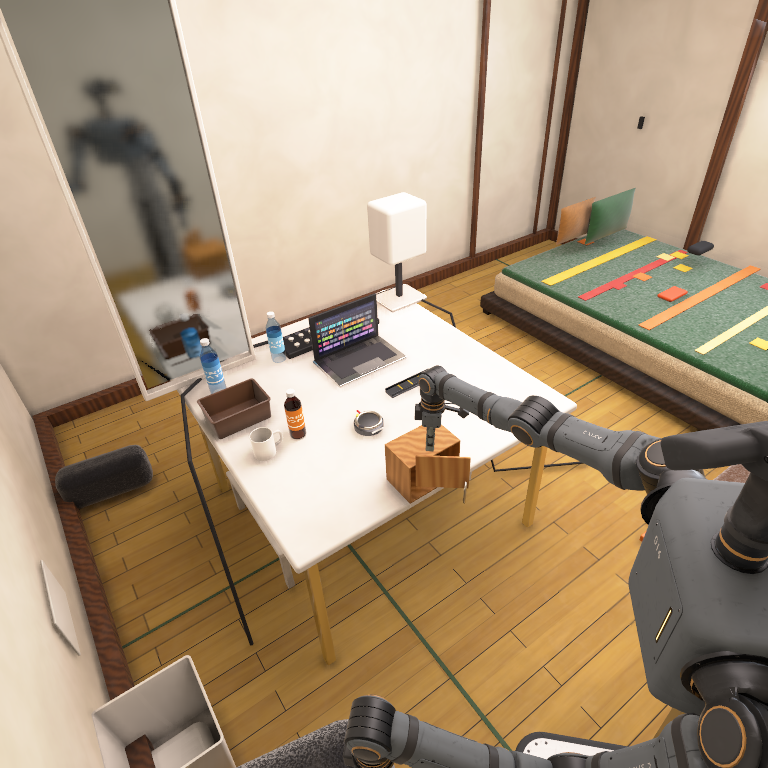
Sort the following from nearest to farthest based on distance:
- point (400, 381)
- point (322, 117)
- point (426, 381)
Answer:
point (426, 381), point (400, 381), point (322, 117)

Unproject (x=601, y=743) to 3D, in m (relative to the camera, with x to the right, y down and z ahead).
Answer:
(0.638, 1.055, 1.606)

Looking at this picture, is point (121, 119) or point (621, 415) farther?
point (621, 415)

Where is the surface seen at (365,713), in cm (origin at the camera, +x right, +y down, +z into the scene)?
(-2.6, 46.5, 77.3)

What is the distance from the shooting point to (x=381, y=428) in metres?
1.967

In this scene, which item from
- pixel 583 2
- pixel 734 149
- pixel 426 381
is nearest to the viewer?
pixel 426 381

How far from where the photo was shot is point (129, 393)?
3402 mm

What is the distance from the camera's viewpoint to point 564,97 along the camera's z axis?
441.6 centimetres

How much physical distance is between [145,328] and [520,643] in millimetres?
1852

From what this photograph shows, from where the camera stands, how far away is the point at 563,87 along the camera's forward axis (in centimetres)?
435.7

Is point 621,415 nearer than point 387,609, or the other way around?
point 387,609

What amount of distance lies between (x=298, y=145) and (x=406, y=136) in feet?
2.702

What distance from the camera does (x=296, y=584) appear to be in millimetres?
2339

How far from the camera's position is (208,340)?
2.066 metres

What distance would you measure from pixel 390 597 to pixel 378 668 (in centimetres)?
28.9

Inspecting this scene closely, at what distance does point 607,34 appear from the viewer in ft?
12.948

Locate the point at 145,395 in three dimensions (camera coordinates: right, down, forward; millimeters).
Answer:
(-945, 46, 2170)

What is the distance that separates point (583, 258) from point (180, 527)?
3.144m

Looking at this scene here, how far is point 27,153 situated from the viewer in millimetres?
2597

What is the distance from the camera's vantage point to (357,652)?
6.879ft

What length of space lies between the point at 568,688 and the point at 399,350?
1.441m

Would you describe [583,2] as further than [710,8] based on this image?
Yes

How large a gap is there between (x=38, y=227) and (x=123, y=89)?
1.490m
